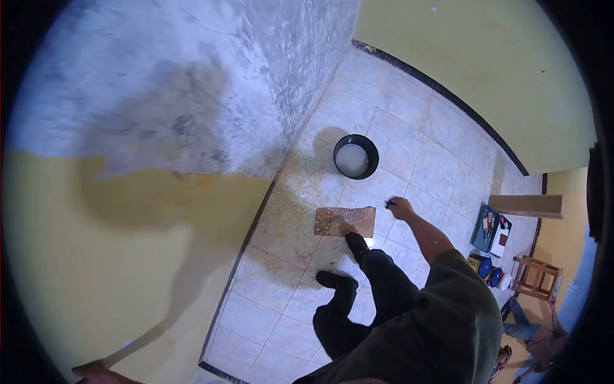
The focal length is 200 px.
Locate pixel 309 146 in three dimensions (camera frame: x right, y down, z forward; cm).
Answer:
(3.9, -28.2, 117.0)

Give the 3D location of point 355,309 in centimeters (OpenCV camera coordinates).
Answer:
(36.0, 79.8, 113.1)

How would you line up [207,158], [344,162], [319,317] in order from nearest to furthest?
[207,158], [319,317], [344,162]

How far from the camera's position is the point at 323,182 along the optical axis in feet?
3.83

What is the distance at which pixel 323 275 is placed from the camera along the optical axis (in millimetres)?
1121

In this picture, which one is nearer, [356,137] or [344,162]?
[356,137]

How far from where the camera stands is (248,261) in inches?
45.98

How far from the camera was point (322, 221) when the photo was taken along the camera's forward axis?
3.812 feet

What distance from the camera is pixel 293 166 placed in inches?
46.52

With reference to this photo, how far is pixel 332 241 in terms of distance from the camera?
3.812 ft

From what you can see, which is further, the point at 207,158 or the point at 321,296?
the point at 321,296

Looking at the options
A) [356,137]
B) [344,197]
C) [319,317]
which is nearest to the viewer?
[319,317]

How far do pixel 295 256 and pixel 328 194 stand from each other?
0.42 metres

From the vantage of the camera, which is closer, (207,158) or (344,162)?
(207,158)

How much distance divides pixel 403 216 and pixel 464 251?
110.0 centimetres

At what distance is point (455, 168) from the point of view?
3.649 ft

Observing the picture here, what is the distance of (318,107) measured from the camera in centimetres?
117.6

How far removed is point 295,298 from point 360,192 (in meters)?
0.81

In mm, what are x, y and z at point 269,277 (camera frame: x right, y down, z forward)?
(-214, 541, 1167)

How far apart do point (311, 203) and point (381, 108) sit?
30.98 inches

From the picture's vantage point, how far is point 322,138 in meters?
1.17

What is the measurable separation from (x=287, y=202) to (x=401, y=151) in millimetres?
807

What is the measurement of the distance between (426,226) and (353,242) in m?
0.71
